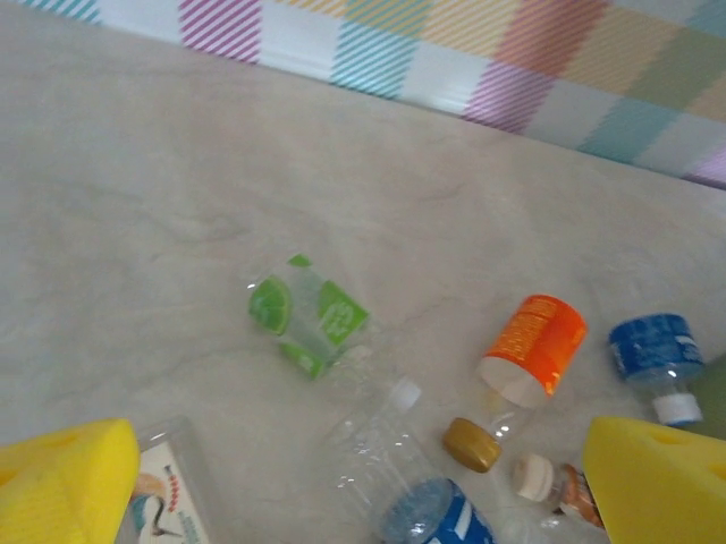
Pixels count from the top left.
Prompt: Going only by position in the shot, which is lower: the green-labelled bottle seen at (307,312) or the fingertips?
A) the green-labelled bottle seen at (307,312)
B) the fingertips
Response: B

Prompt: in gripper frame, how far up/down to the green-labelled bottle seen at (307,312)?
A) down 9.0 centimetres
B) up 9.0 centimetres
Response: A

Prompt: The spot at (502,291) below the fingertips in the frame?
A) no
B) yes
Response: A

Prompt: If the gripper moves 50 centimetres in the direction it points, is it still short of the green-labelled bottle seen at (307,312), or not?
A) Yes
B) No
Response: B

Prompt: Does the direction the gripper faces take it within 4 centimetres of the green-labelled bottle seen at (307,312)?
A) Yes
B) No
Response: B

